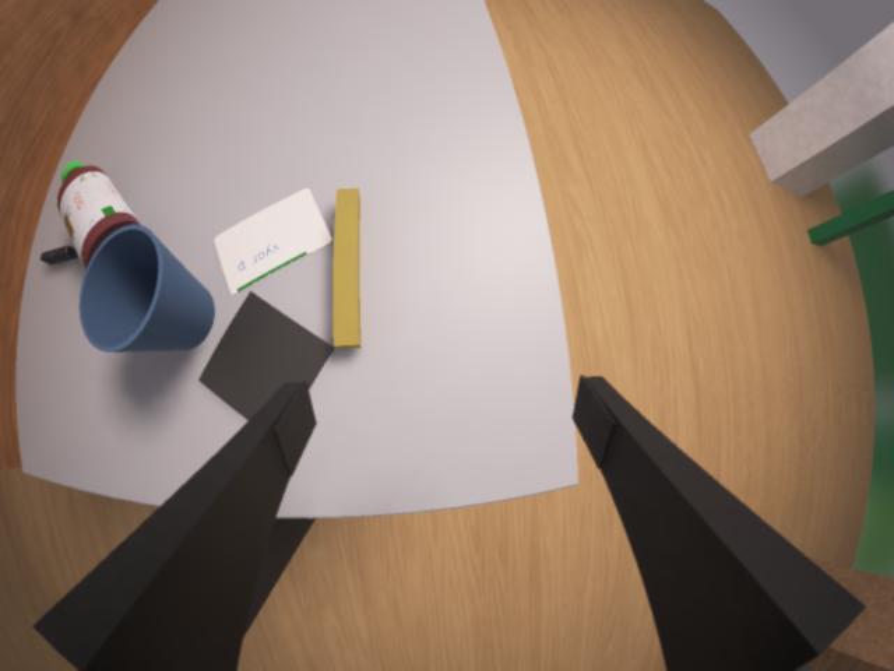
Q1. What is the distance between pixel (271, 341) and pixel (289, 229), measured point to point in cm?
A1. 8.4

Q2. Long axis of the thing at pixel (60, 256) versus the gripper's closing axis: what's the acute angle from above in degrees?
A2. 1

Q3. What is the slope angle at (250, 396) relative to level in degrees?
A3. 0

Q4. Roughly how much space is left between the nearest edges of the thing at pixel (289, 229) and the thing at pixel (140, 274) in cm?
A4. 1.6

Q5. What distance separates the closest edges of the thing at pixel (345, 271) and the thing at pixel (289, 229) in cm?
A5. 0.5

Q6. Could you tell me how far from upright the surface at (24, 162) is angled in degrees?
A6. 0

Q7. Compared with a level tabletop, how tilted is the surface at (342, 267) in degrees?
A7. 0

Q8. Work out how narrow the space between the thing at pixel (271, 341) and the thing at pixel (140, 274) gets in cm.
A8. 1.2

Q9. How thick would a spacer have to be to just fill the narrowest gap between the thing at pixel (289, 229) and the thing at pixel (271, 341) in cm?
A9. 0.5

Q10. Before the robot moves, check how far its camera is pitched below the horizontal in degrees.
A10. 78

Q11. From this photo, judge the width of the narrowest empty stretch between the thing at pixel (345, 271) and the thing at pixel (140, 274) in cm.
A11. 9.3

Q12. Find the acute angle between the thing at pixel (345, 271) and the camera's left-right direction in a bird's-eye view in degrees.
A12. 86

